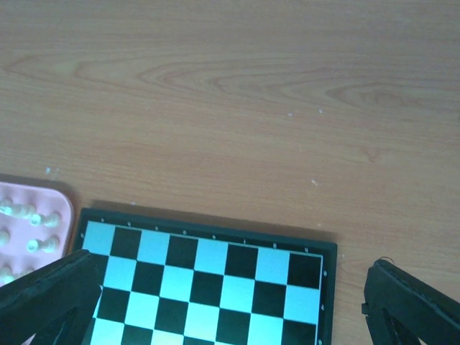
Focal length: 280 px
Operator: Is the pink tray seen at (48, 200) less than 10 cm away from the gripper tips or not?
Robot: No
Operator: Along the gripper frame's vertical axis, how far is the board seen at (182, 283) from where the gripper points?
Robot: Down: 15.6 cm
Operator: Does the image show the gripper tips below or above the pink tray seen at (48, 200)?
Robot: Below
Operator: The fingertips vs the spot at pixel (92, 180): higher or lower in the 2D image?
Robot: Lower
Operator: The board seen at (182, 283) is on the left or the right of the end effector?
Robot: Left
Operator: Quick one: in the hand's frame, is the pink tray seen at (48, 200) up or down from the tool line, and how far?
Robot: Down: 10.5 cm
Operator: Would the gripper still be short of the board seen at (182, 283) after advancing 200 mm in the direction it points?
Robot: No
